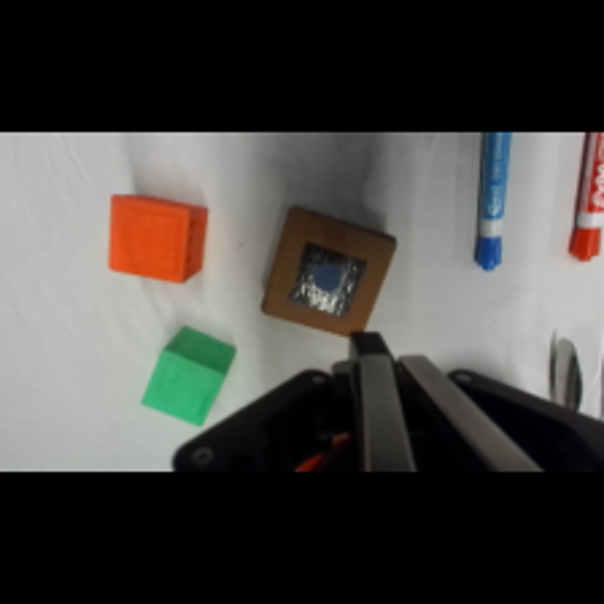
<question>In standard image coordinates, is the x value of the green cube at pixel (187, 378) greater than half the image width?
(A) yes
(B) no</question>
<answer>B</answer>
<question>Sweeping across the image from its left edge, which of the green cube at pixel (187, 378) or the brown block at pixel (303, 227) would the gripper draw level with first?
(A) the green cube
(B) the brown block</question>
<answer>A</answer>
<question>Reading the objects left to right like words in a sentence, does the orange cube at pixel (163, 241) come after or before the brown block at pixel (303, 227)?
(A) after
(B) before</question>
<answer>B</answer>
